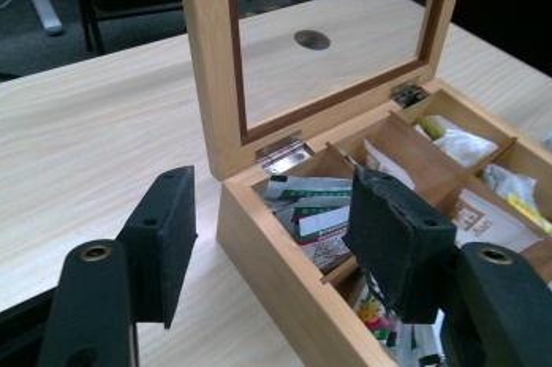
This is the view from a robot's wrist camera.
(1) To be placed on the lid, does the hinge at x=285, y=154 have to go down or up in the frame? Answer in JSON.
Solution: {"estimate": "up"}
(2) Quick one: the hinge narrower than 30 millimeters? Answer in JSON.
Solution: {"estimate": true}
